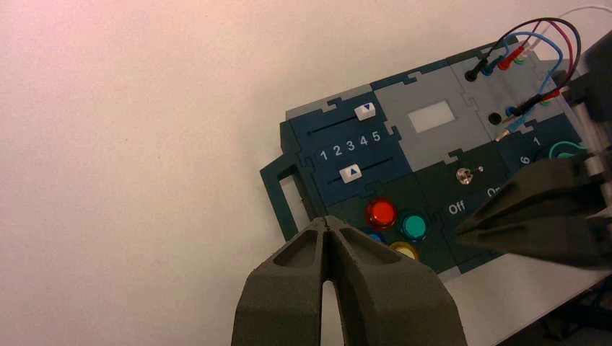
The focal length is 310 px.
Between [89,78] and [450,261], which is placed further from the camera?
[89,78]

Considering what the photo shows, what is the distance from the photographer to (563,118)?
0.35 meters

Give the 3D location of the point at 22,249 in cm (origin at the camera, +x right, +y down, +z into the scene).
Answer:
(-32.8, 8.6, 36.0)

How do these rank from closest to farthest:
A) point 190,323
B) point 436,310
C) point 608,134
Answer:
point 436,310
point 608,134
point 190,323

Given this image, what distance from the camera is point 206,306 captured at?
357 mm

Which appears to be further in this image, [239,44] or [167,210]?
[239,44]

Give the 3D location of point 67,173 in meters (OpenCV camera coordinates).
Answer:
(-0.295, -0.003, 0.384)

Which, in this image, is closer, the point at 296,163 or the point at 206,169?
the point at 296,163

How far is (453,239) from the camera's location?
30.8cm

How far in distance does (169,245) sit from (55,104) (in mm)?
243

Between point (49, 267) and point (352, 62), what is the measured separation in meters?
0.46

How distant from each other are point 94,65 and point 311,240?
0.46 m

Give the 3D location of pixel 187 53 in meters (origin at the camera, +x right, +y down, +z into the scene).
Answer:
(-0.164, -0.170, 0.433)

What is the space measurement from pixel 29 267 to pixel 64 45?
11.56 inches

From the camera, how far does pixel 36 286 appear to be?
0.35 metres

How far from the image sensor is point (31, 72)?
16.24 inches

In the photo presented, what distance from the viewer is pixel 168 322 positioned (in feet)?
1.15

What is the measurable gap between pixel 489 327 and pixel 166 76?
0.52m

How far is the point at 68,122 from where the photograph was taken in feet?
1.31

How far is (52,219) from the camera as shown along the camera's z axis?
36.9 centimetres

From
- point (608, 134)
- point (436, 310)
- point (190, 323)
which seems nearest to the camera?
point (436, 310)

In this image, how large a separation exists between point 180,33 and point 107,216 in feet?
0.88

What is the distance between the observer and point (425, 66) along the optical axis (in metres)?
0.35
